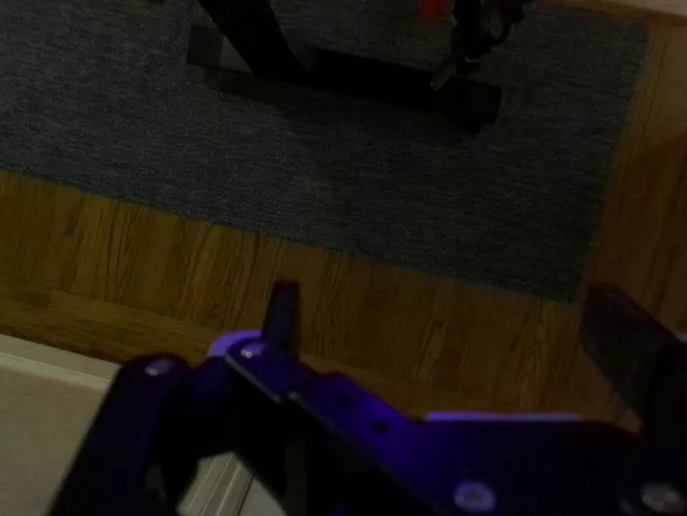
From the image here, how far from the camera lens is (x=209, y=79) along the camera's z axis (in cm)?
118.7

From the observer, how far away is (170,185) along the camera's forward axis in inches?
48.00

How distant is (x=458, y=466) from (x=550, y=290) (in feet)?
4.070

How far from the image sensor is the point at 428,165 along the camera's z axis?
1196 millimetres

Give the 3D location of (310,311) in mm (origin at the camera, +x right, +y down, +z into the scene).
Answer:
(-79, 127, 1245)

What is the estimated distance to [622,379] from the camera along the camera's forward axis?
139 mm

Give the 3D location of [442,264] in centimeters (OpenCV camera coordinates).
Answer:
(23.1, 1.6, 122.3)

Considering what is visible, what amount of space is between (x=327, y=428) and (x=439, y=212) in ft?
3.784

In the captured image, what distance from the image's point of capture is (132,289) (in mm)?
1251

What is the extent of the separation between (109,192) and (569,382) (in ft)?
3.838

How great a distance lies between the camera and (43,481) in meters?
0.788

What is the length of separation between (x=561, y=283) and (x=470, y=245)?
9.07 inches

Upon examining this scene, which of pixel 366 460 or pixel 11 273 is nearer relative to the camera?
pixel 366 460

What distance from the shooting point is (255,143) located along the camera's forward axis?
120.2cm

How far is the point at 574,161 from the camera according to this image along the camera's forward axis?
118.5 centimetres

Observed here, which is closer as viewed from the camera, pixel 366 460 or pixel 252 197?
pixel 366 460

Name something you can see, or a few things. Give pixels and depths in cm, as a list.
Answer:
- black stand [379, 82]: 114.3 cm
- wood floor [122, 248]: 124.1 cm
- dark gray rug [386, 193]: 120.7 cm
